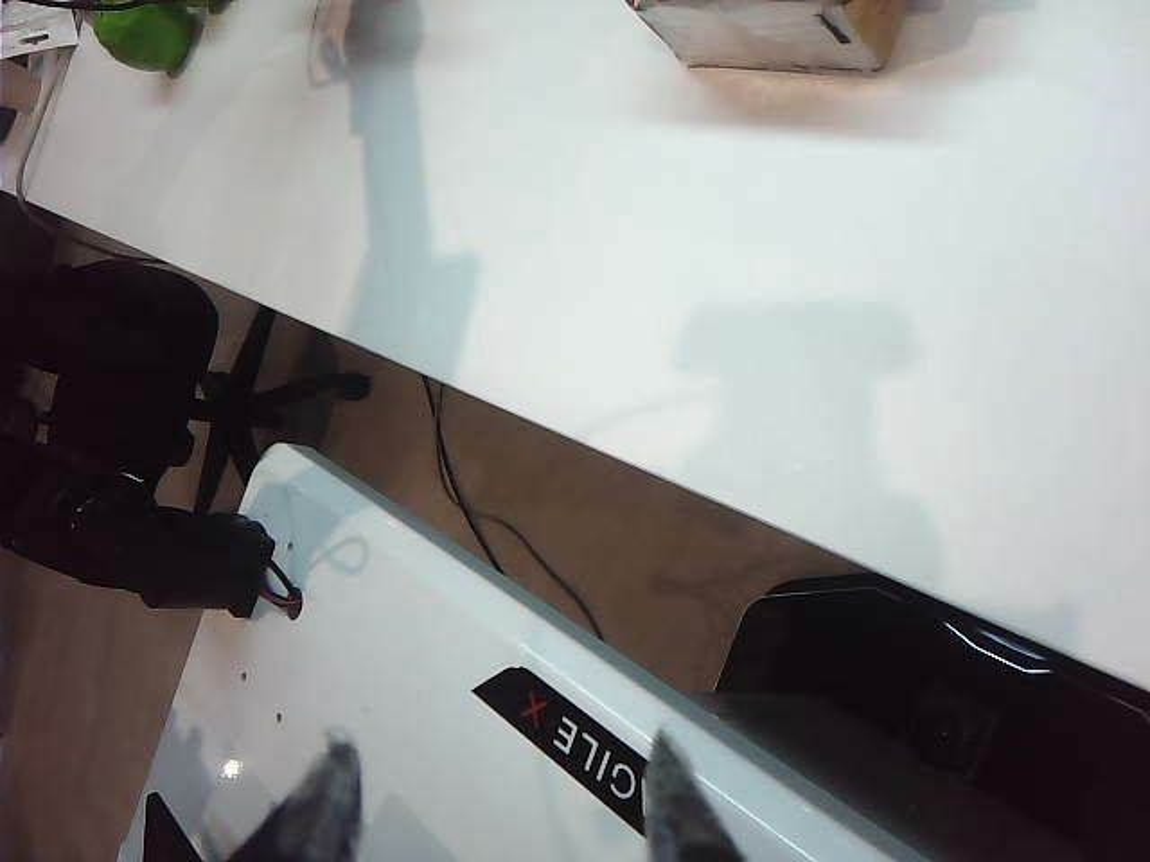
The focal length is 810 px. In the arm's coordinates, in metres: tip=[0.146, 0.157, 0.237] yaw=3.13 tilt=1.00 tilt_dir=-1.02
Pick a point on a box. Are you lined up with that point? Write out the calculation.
Box: pixel (741, 35)
Spot straight below the gripper: (1007, 680)
Offset right in the image ≈ -0.063 m
Offset up in the image ≈ 0.242 m
Image right, in the arm's axes = (cos(yaw), sin(yaw)) = (cos(3.13), sin(3.13)) = (-1.000, 0.012)
Image up, in the arm's axes = (-sin(yaw), cos(yaw)) = (-0.012, -1.000)
Move = offset right * image right + offset up * image up = -0.063 * (-1.000, 0.012) + 0.242 * (-0.012, -1.000) = (0.060, -0.243) m
Target = tip + move = (0.146, 0.157) + (0.060, -0.243) = (0.206, -0.086) m
Distance to move = sqrt(0.060^2 + (-0.243)^2) = 0.250 m
Lined up (within 0.02 m)? 0.250 >= 0.02, so no
